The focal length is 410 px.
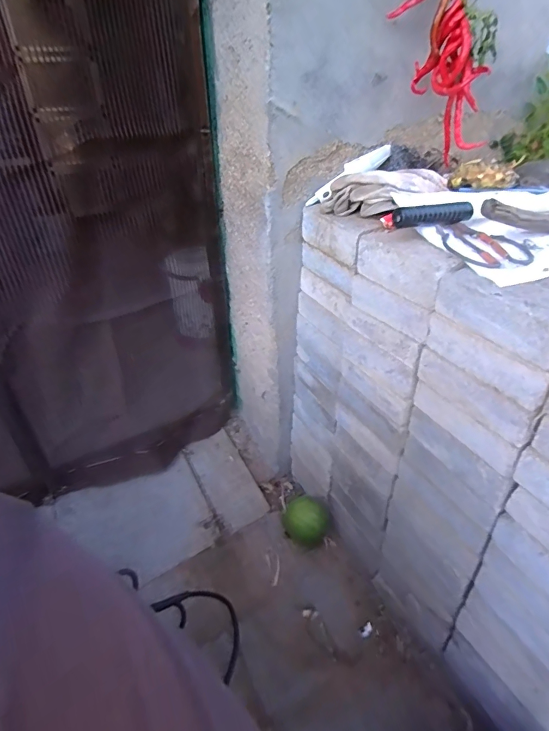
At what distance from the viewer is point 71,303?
2.436 ft

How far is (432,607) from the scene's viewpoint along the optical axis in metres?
0.721

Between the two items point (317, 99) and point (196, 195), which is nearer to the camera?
point (317, 99)

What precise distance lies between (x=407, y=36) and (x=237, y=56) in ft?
0.928

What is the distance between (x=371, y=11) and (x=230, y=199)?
1.339 feet

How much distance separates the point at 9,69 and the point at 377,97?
0.565 metres

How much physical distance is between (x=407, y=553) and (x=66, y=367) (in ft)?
2.312

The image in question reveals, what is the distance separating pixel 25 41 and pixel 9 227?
2.167 metres

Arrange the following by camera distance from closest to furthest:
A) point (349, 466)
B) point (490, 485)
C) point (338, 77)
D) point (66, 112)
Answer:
point (490, 485)
point (338, 77)
point (349, 466)
point (66, 112)

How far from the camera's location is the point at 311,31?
531 mm

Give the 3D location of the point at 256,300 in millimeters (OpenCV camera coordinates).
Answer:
(-37, -147, 845)

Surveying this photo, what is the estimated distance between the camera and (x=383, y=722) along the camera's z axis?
2.355 ft

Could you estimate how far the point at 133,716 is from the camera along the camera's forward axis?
0.164m

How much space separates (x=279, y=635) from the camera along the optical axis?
807mm

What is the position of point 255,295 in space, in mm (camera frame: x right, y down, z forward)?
(-37, -155, 831)

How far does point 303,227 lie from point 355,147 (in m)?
0.169

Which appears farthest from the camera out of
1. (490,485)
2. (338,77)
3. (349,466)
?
(349,466)

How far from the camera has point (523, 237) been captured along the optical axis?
0.538 metres

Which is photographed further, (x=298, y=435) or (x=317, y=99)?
(x=298, y=435)

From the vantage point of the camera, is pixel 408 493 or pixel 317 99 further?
pixel 408 493

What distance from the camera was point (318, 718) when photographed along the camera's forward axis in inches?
28.59

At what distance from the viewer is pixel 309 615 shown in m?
0.833

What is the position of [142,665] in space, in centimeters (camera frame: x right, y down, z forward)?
(-5.0, 11.1, 17.8)
